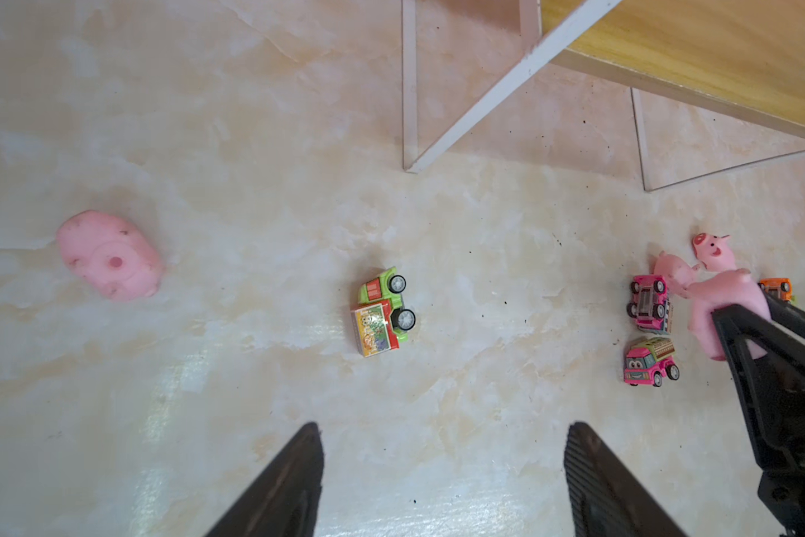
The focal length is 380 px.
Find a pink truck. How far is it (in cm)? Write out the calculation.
Location: (650, 356)
Opposite edges: (624, 368), (673, 358)
Span in the image = √((673 - 624)² + (368 - 358)²) = 50 px
Real span ≈ 4.5 cm
Distance = focal length · real span / span in the image = 380 · 4.5 / 50 = 34.2 cm
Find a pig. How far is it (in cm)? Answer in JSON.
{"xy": [713, 252], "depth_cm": 42.0}
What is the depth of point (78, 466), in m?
0.189
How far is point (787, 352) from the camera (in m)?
0.158
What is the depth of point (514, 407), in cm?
30.2
